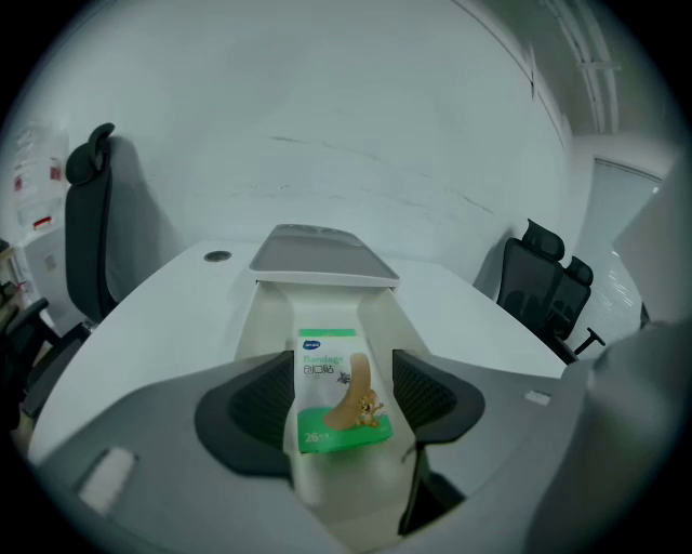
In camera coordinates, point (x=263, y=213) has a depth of 16.9 inches.
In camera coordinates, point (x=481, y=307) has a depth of 14.4 inches.
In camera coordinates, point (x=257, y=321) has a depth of 6.1 inches.
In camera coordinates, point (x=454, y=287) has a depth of 17.8 inches.
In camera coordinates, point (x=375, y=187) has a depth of 18.4 inches.
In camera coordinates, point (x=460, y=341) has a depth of 9.6 inches.
